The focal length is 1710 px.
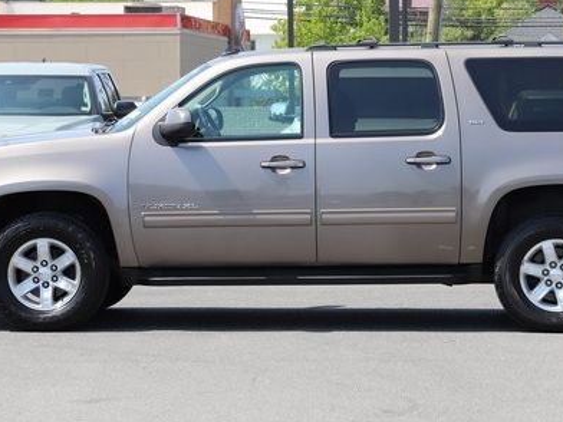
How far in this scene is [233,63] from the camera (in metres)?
11.9

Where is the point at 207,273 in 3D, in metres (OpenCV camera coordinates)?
(-0.50, 0.43, 11.68)

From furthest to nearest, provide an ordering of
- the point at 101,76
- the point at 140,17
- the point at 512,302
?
the point at 140,17 → the point at 101,76 → the point at 512,302

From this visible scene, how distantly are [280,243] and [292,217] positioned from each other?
0.19 metres

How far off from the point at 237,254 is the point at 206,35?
5532cm

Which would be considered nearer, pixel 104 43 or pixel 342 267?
pixel 342 267

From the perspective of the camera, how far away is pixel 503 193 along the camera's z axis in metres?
11.5

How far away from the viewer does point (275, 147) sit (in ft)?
38.1

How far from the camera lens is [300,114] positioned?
11.7 meters

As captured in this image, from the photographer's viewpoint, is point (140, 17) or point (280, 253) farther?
point (140, 17)

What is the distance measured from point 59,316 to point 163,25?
4844 cm

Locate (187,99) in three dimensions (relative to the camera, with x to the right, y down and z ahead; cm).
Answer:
(-65, -76, 1178)

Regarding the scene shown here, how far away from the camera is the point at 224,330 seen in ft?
38.6

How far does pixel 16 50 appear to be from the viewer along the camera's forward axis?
60800 mm

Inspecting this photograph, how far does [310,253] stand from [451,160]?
1141 mm

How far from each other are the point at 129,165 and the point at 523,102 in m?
2.71

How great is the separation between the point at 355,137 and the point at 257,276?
1157 millimetres

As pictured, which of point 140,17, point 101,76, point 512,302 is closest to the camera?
point 512,302

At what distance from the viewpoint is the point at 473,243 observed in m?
11.6

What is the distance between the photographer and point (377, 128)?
11657 millimetres

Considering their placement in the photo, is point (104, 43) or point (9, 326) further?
point (104, 43)

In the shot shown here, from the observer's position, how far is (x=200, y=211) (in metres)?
11.6

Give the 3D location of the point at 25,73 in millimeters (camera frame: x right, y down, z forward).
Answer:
(-2891, -1547, 19396)
